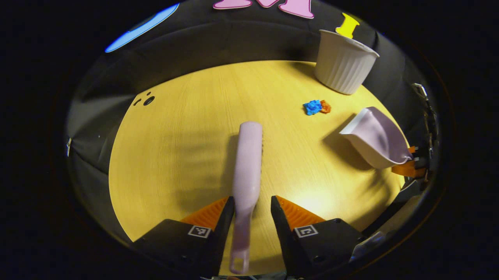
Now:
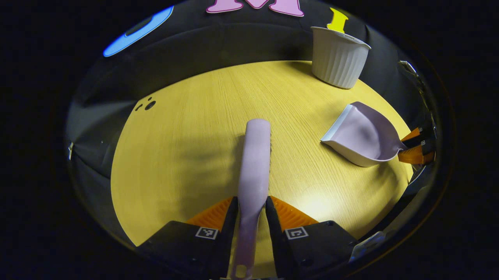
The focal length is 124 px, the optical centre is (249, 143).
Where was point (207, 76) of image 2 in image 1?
[208, 72]
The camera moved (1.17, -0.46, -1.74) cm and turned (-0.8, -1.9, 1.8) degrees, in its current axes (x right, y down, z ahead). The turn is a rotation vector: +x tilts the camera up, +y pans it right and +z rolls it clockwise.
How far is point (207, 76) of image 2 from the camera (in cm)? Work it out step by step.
Same point in image 1: (208, 72)
Lens distortion: too large to triangulate
Depth: about 37.9 cm
